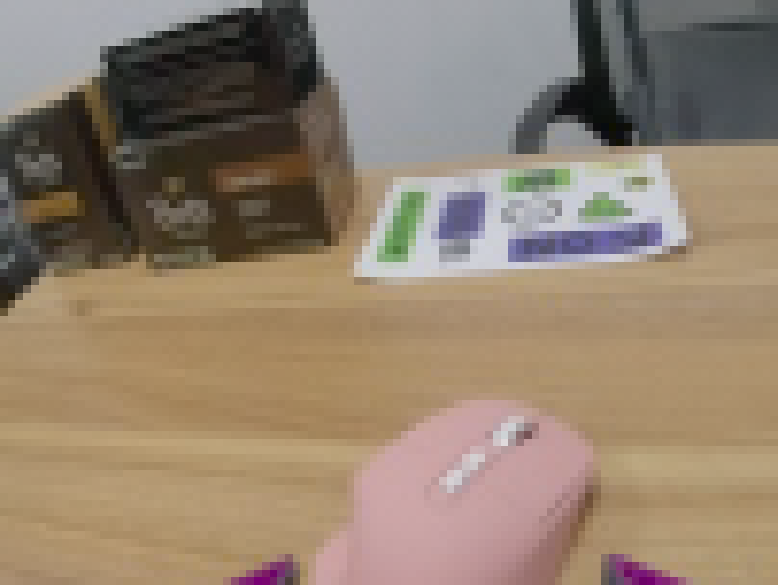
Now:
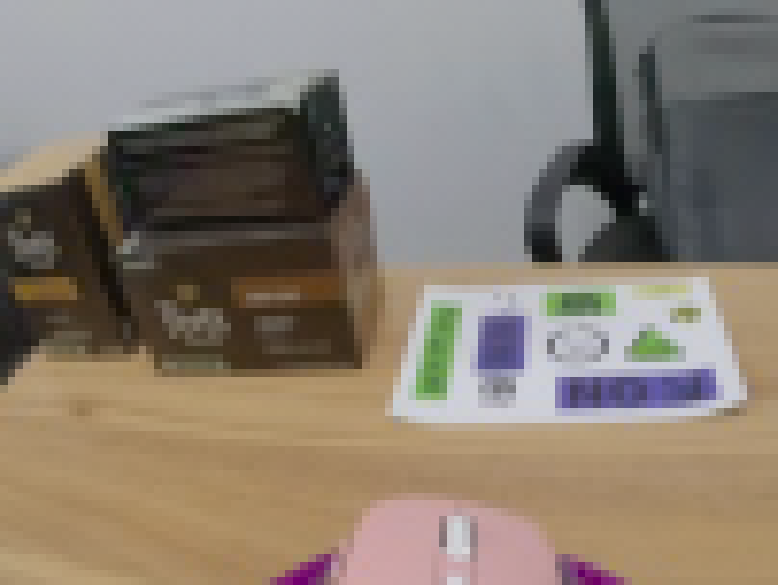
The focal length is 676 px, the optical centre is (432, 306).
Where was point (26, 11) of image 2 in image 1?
[32, 1]
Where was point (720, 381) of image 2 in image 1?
[665, 230]
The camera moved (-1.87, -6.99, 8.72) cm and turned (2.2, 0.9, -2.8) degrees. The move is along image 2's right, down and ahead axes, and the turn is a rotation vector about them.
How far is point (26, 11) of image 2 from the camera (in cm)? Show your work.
Same point in image 1: (32, 1)
Lens distortion: too large to triangulate
Depth by eye ≈ 162.1 cm
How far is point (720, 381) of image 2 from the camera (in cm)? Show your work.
Same point in image 1: (665, 230)
Lens distortion: too large to triangulate
Depth by eye ≈ 36.4 cm
